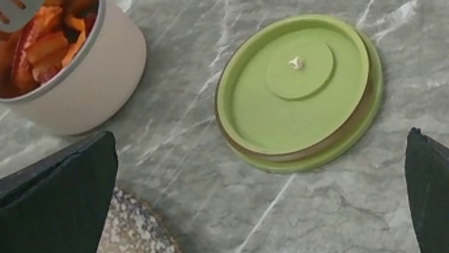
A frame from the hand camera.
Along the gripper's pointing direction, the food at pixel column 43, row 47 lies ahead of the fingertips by 20 centimetres.
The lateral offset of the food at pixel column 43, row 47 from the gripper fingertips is 18 centimetres left.
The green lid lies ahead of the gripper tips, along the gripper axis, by 12 centimetres.
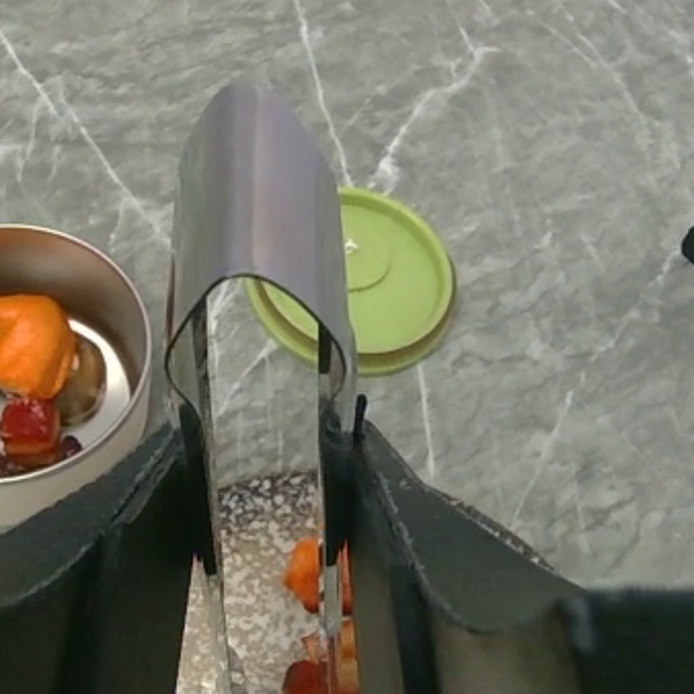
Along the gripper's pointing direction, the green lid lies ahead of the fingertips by 23 centimetres.
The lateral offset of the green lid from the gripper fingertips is 5 centimetres right.
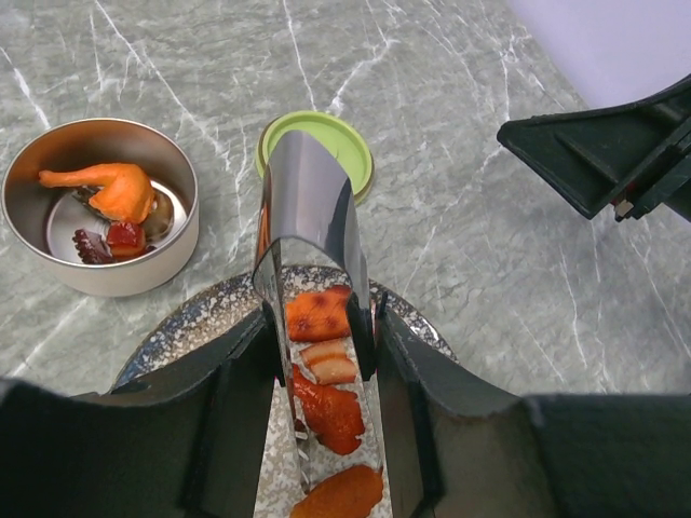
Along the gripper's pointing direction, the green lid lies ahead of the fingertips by 28 centimetres.
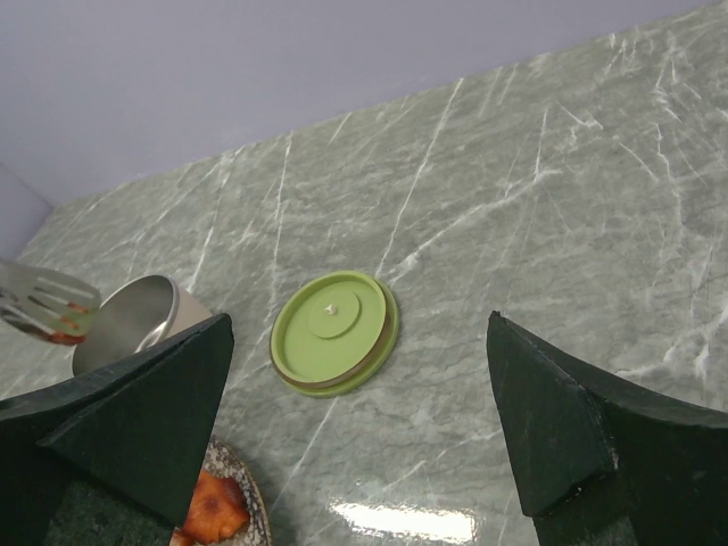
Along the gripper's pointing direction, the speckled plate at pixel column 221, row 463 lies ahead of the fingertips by 2 centimetres.
